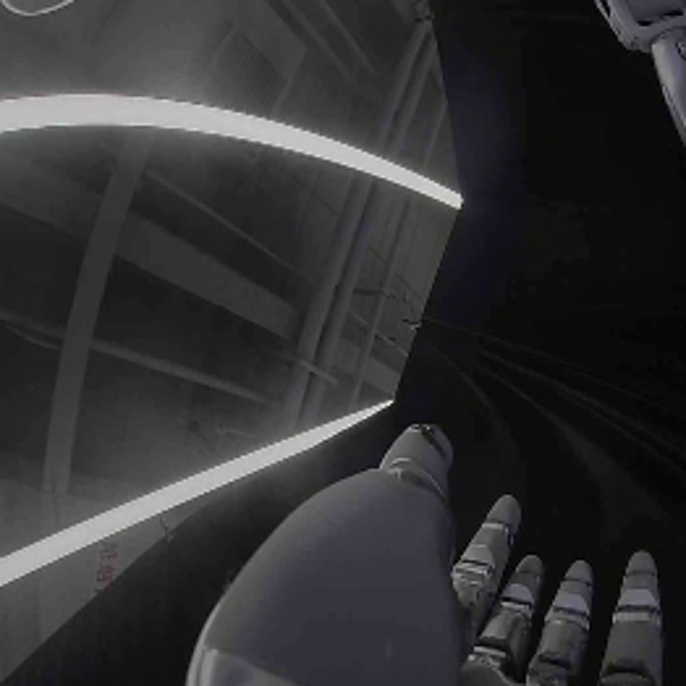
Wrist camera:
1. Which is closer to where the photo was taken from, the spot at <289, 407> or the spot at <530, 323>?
The spot at <530, 323>.
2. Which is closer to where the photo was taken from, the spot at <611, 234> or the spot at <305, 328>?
The spot at <611, 234>.
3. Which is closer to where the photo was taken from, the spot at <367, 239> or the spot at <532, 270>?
The spot at <532, 270>.
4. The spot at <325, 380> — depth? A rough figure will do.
2.7 metres.
